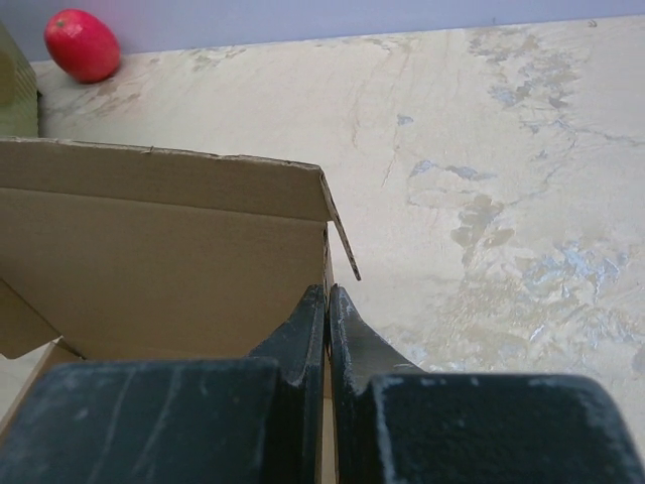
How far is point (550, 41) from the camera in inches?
18.09

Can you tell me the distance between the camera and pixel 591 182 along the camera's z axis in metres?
0.332

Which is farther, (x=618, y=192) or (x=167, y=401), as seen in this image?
(x=618, y=192)

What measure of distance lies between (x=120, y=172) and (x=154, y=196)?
0.014 metres

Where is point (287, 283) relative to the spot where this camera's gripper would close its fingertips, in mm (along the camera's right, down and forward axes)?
(-18, -2, 27)

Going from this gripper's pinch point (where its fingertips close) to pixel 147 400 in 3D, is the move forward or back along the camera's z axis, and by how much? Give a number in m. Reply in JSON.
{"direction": "back", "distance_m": 0.117}

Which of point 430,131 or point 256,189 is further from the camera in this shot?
point 430,131

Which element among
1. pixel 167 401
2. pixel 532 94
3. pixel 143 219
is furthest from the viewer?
pixel 532 94

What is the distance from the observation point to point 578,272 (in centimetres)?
28.5

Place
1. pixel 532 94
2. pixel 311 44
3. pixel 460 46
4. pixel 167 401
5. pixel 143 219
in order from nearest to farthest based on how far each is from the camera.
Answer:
pixel 167 401 → pixel 143 219 → pixel 532 94 → pixel 460 46 → pixel 311 44

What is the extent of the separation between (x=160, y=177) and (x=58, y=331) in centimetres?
16.7

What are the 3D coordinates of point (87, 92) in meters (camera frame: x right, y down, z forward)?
(-0.306, -0.196, 0.493)

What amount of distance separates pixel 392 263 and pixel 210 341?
0.480ft

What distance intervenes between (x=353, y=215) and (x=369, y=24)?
0.999 feet

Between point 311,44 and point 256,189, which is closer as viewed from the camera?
point 256,189

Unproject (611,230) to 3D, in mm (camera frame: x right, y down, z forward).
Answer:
(217, -14, 303)

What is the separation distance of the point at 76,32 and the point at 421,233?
46.3 centimetres

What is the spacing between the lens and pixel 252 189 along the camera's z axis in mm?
140

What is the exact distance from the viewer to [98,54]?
18.84 inches

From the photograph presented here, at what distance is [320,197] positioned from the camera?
0.454 ft

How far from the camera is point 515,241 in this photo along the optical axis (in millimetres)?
306

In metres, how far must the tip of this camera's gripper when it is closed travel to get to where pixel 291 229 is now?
0.028

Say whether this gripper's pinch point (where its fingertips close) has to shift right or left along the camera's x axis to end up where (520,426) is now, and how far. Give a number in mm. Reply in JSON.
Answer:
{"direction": "right", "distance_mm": 16}

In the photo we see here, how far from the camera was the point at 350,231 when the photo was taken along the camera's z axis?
327mm

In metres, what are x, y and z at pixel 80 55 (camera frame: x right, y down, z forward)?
(-0.299, -0.229, 0.467)

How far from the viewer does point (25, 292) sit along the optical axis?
216 millimetres

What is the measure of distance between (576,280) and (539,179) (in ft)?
0.329
